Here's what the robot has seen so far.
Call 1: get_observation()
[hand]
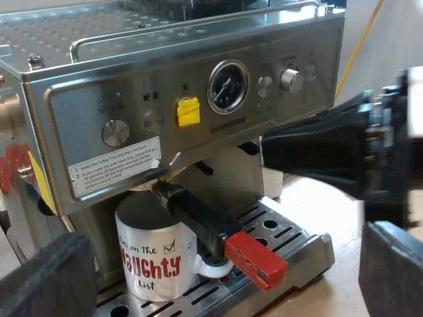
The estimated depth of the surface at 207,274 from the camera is 17 inches.
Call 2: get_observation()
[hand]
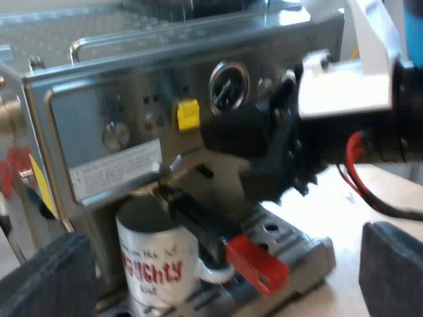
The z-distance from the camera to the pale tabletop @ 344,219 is 25 inches.
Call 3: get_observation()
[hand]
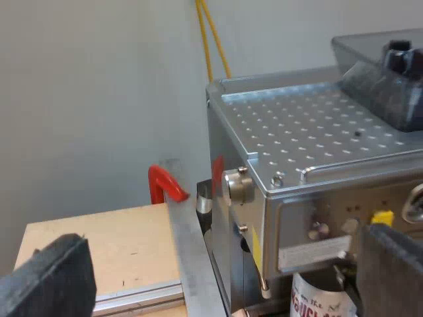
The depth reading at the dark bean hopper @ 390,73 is 15 inches.
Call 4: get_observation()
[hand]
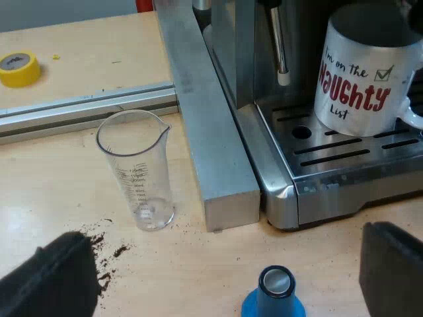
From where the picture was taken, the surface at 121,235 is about 15 inches away.
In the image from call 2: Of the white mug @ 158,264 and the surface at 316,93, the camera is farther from the white mug @ 158,264.
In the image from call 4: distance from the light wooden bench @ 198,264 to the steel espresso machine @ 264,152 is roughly 5 inches
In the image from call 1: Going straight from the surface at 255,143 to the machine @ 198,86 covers 6 inches.
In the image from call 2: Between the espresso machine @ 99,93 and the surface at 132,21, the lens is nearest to the espresso machine @ 99,93.
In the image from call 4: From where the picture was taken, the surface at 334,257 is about 14 inches away.
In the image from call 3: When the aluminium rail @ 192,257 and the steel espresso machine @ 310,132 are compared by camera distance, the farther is the aluminium rail.
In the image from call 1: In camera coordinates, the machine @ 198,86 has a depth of 12 inches.
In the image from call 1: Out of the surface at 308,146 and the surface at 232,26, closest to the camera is the surface at 308,146.
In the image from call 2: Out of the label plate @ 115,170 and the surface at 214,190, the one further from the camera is the surface at 214,190.
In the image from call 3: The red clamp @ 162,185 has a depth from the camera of 31 inches.
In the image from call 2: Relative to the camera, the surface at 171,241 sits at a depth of 15 inches.
